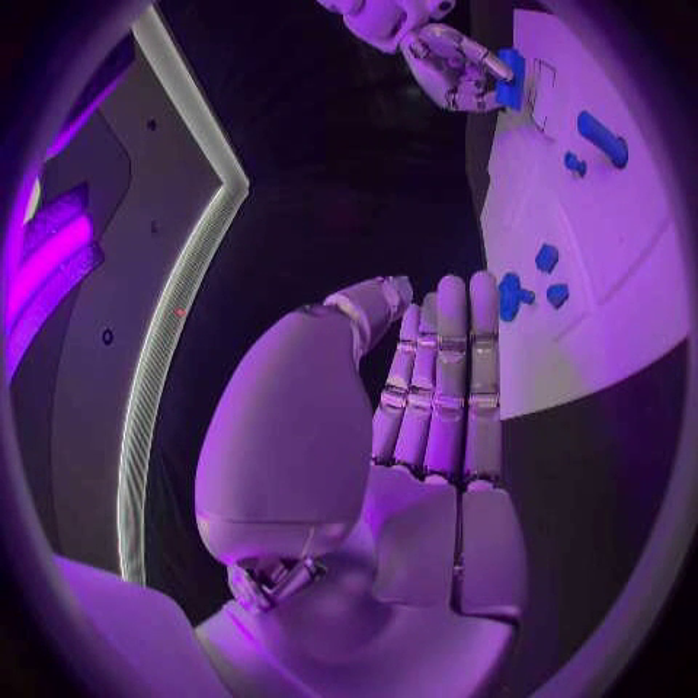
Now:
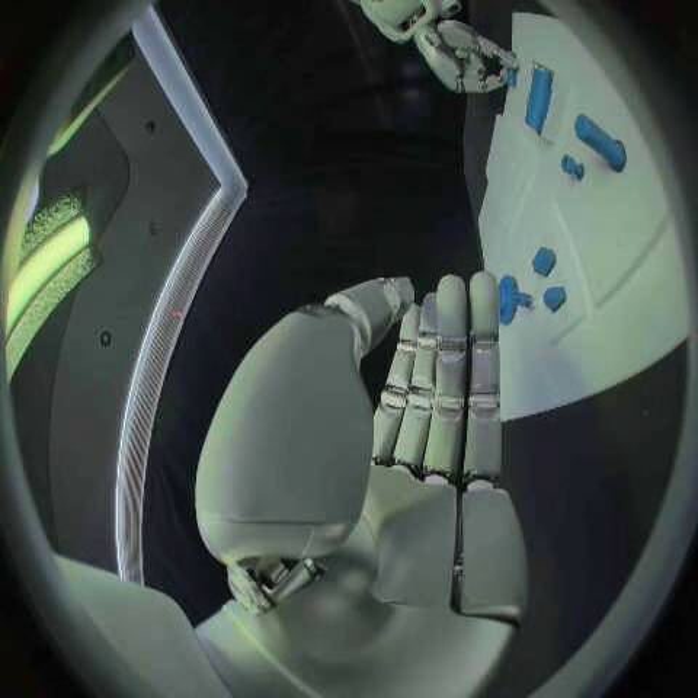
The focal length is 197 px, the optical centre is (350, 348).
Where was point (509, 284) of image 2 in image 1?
[512, 281]
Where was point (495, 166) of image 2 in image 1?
[497, 164]
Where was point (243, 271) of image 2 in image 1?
[245, 269]
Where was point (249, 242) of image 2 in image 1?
[250, 240]
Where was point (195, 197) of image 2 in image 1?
[197, 195]
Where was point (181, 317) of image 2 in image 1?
[182, 316]
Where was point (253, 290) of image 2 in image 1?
[255, 288]
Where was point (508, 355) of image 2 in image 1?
[510, 353]
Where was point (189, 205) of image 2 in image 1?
[191, 204]
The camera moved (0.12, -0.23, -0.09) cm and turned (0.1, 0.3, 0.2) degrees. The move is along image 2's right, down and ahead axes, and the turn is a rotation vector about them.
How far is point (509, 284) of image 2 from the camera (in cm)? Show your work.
In image 1: (512, 281)
Lens distortion: too large to triangulate
Depth by eye ≈ 21.3 cm
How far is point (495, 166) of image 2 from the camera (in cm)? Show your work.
In image 1: (497, 164)
Lens distortion: too large to triangulate
Depth by eye ≈ 23.2 cm
